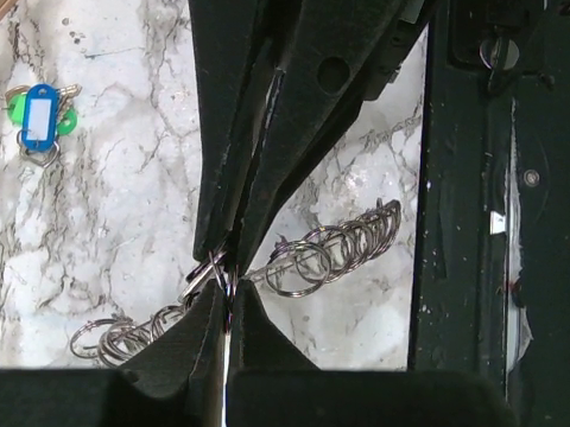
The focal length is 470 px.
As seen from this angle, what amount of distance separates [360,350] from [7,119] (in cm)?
29.2

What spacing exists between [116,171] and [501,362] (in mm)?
291

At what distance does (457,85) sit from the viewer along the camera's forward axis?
360 millimetres

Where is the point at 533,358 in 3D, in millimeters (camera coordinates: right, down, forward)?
(166, 97, 316)

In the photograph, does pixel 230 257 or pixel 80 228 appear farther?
pixel 80 228

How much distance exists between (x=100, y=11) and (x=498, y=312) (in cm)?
35.9

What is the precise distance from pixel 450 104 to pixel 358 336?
7.25 inches

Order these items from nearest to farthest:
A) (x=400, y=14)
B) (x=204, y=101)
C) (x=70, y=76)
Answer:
(x=400, y=14)
(x=204, y=101)
(x=70, y=76)

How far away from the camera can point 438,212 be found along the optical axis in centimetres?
33.6

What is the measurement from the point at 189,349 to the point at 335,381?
0.061 meters

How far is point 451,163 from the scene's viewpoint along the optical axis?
34.6 centimetres

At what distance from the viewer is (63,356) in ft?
0.937

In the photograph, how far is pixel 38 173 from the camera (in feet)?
1.020

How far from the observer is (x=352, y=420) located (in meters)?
0.031

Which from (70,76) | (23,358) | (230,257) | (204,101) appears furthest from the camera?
(70,76)

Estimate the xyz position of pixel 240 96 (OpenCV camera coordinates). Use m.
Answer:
(-0.012, -0.031, 0.124)

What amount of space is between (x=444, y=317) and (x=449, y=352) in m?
0.023

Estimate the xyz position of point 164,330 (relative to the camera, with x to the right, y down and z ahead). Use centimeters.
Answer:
(-7.9, 7.6, 29.5)

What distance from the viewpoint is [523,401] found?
0.309m

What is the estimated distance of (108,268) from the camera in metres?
0.301

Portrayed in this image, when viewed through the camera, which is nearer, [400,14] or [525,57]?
[400,14]

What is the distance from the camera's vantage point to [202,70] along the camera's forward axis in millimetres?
120

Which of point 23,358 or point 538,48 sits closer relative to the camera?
point 23,358
